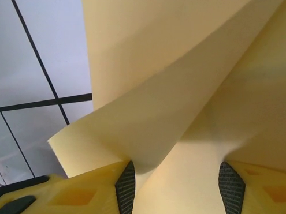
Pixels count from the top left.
### gripper to the paper located at column 192, row 33 move?? left right up down fwd back
Reply in plain English.
Move the gripper 0.4 centimeters right, 5.5 centimeters up and 0.8 centimeters forward.

